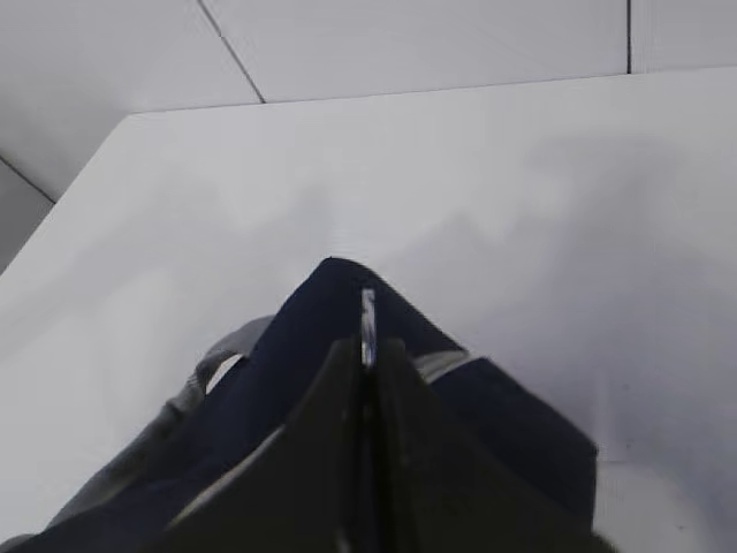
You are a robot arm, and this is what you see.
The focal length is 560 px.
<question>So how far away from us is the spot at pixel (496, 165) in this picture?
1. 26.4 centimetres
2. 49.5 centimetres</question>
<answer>2.</answer>
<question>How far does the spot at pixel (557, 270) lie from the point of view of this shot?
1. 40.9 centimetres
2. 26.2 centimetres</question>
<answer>1.</answer>
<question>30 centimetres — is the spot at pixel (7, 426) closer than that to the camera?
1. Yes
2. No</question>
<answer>2.</answer>
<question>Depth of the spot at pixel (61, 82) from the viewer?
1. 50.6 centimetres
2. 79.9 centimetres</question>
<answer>2.</answer>
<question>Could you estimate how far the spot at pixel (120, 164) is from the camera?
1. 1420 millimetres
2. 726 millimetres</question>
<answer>2.</answer>
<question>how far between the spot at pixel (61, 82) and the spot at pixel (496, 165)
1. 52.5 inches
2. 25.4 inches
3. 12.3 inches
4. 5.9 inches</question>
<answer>2.</answer>
